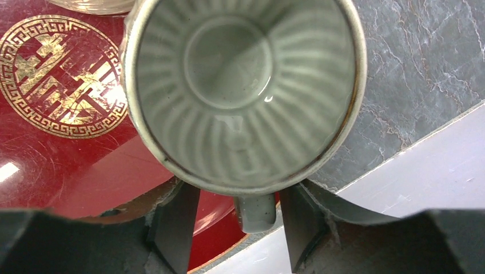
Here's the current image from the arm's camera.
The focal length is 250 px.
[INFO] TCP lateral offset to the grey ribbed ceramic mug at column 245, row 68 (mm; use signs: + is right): 3
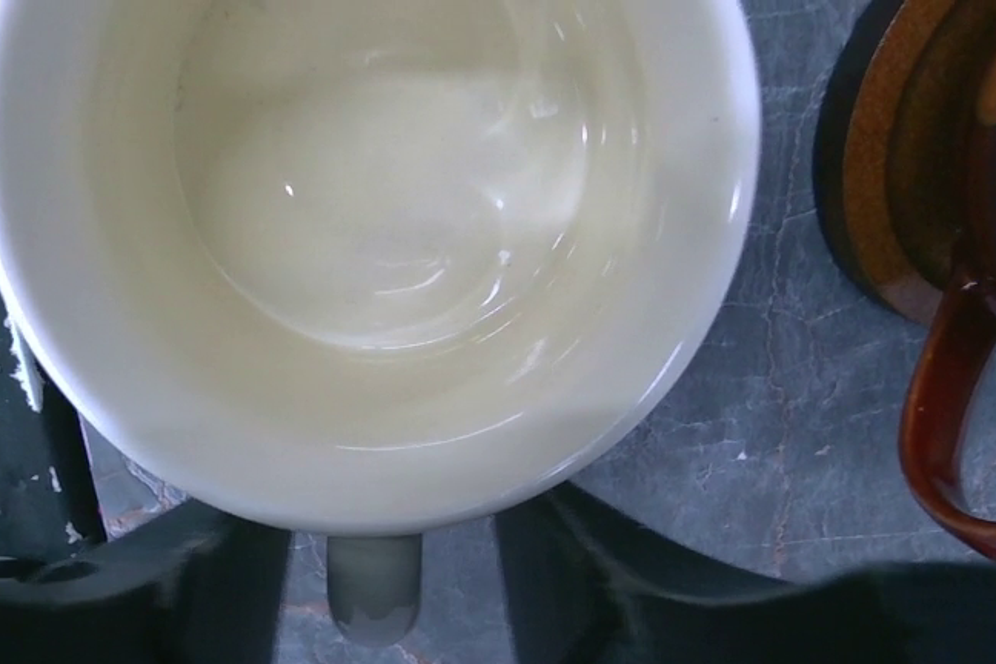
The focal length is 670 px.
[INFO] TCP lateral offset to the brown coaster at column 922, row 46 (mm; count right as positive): 114
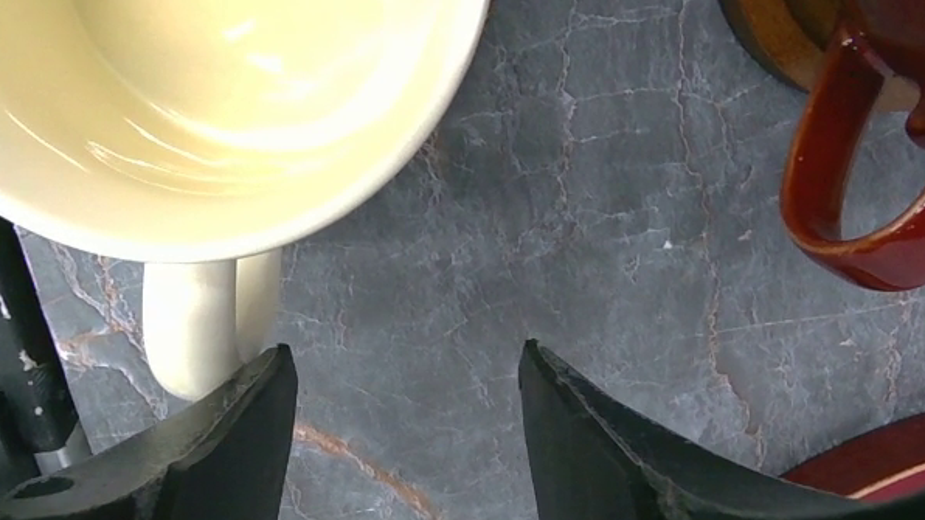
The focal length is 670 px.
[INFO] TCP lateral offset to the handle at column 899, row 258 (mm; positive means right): 89
